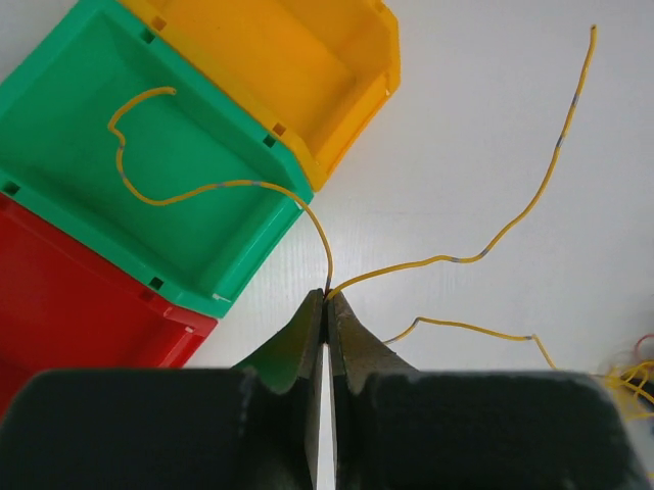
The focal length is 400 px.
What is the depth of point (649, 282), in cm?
50.8
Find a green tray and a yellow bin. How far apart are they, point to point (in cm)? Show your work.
Green tray: pixel (196, 249), depth ≈ 31.8 cm
Yellow bin: pixel (310, 65), depth ≈ 33.5 cm
Difference in the image plane ≈ 17.8 cm
Depth difference = 33.5 - 31.8 = 1.7 cm
Total distance = √(difference in the image plane² + depth difference²) = √(17.8² + 1.7²) = 17.9 cm
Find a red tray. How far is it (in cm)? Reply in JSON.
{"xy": [74, 311], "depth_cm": 29.2}
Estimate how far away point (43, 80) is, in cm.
21.7
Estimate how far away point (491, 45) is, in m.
0.396
